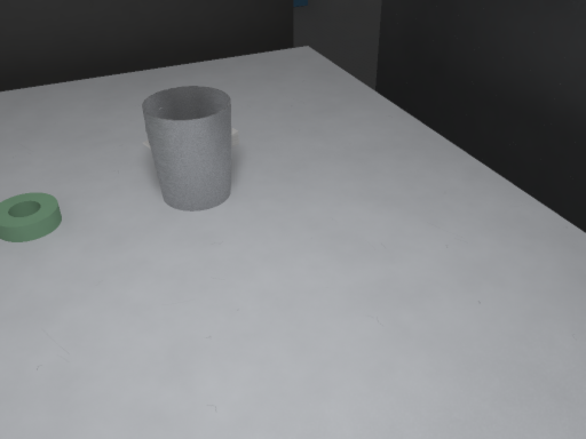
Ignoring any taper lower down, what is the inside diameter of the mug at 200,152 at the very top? 88 mm
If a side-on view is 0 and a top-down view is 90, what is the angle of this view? 34°
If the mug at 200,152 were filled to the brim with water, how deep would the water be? 104 mm
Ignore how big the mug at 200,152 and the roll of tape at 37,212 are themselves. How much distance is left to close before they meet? 107 mm
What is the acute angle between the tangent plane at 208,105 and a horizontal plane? 87°
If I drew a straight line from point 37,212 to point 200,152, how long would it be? 182 mm
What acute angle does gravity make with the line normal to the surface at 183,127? 88°
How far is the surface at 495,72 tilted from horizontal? 90°
